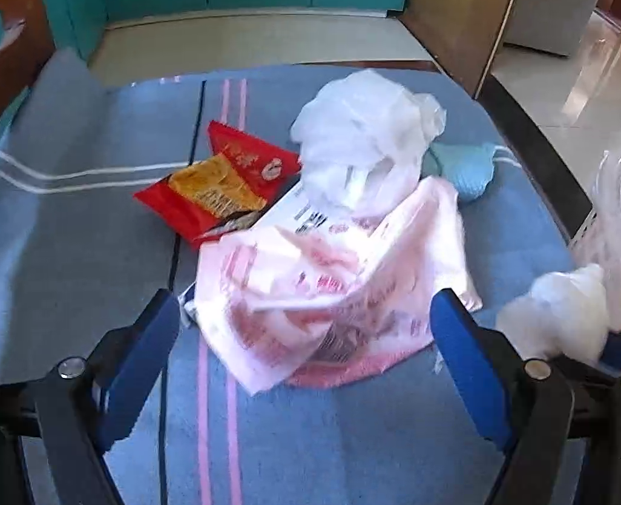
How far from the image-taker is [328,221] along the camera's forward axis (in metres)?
0.20

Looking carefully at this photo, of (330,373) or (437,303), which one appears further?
(330,373)

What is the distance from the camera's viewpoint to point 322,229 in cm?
19.4

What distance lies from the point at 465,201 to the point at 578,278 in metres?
0.12

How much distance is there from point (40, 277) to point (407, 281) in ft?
0.71

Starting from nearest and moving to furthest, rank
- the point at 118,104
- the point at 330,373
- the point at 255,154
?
the point at 330,373 < the point at 255,154 < the point at 118,104

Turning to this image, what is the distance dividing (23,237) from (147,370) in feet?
0.65

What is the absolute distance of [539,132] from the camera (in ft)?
3.40

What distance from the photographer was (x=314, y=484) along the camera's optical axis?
0.15m

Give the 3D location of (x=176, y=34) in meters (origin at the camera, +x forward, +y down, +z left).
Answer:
(1.161, -0.805, 0.511)

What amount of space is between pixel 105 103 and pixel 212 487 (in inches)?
12.19

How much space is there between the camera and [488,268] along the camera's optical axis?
0.704 ft

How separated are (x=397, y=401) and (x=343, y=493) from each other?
54 millimetres

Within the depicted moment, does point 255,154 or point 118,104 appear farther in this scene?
point 118,104

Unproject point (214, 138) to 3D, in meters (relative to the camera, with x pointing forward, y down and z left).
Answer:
(0.223, -0.071, 0.061)

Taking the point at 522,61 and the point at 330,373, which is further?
the point at 522,61

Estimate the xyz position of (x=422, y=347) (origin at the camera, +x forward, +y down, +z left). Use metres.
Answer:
(0.183, 0.050, -0.058)

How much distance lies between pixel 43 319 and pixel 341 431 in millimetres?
177

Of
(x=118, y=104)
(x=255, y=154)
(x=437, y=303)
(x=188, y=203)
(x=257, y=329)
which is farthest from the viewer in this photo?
(x=118, y=104)

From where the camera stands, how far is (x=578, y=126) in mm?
1131

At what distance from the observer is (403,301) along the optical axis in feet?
0.56

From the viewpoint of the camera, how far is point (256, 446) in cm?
15.8

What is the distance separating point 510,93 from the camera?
1168 mm
